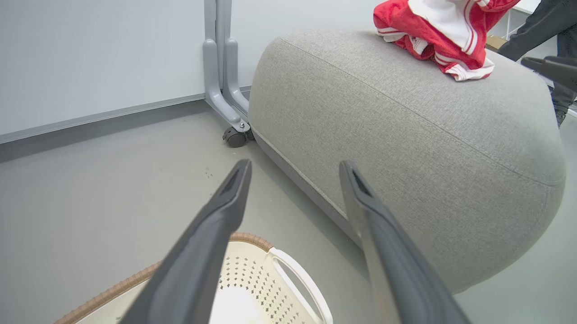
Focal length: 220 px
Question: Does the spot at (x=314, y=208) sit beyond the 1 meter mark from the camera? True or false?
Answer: false

